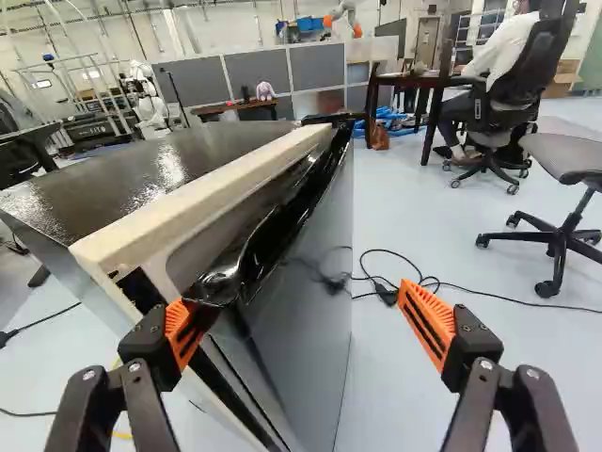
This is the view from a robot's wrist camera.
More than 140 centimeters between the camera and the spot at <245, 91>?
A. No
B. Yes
B. Yes

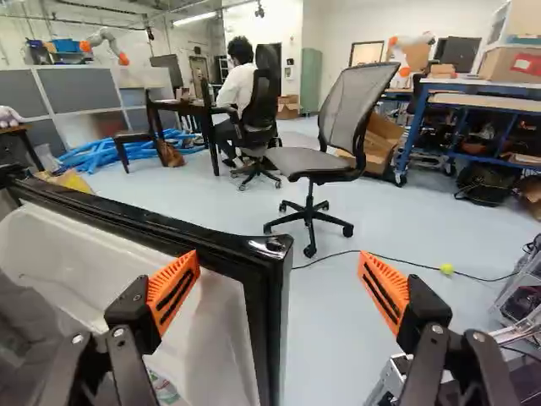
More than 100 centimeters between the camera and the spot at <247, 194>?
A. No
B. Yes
B. Yes

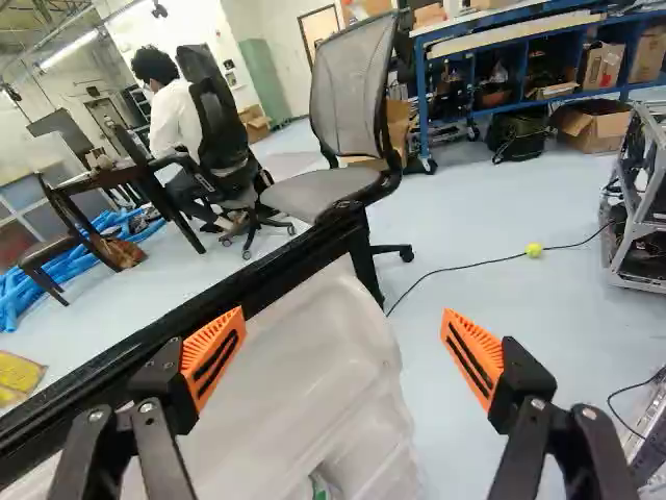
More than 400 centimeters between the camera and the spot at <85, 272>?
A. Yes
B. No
B. No

